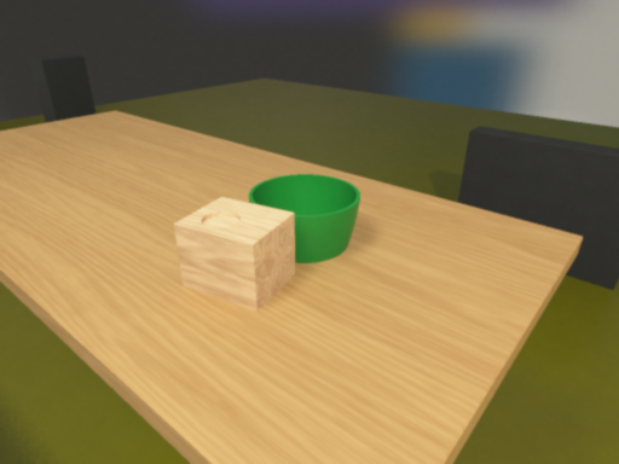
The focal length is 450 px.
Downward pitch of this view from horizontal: 27 deg
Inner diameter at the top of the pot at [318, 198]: 5.1 inches
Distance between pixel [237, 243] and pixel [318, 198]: 8.7 inches
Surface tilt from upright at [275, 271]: 0 deg
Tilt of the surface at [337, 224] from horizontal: 82 deg
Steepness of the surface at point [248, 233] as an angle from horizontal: 0 deg
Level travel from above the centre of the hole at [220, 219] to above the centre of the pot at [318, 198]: 5.1 inches
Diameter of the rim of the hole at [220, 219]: 1.6 inches
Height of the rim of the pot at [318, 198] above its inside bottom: 2.5 inches
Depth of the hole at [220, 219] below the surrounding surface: 0.2 inches
